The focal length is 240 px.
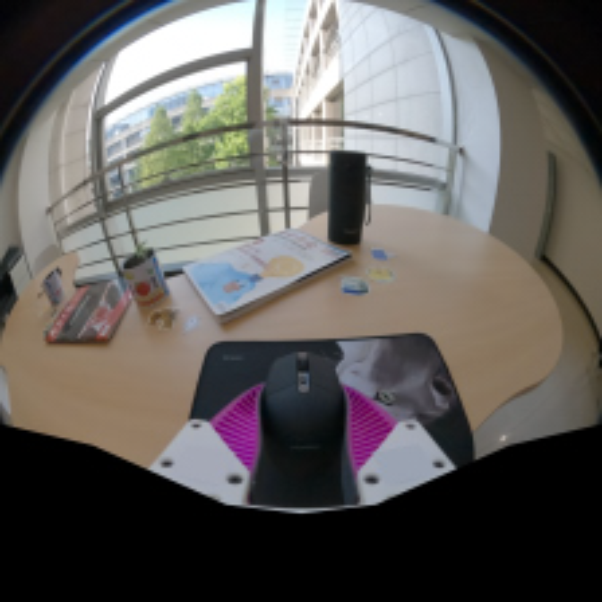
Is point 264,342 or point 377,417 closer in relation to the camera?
point 377,417

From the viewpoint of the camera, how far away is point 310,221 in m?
0.635

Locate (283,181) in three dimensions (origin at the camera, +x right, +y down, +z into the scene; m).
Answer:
(-0.119, -0.795, 1.432)

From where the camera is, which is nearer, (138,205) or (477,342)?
(477,342)

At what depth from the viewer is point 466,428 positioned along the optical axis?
177 mm

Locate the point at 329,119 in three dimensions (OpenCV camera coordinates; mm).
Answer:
(179, -1161, 1169)

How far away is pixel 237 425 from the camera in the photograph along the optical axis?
3.73 inches

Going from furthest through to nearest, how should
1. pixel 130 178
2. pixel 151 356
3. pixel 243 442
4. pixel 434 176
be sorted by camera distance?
pixel 434 176 > pixel 130 178 > pixel 151 356 > pixel 243 442

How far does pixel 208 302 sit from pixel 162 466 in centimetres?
30.7

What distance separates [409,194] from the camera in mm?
1663

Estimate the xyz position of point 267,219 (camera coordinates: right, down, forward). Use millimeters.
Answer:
(-245, -586, 1618)

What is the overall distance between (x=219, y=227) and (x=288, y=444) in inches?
69.40

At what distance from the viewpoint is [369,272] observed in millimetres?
424

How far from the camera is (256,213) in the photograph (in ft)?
5.262

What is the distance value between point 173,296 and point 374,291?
1.149 feet

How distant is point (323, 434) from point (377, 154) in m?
1.777

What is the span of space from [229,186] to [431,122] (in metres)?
1.846

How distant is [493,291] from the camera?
373 mm

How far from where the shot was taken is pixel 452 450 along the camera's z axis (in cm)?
16.2

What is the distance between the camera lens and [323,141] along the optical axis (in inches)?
52.61

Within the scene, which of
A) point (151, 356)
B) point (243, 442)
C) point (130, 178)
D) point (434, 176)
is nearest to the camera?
point (243, 442)

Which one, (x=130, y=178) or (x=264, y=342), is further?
(x=130, y=178)

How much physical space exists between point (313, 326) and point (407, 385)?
146 millimetres
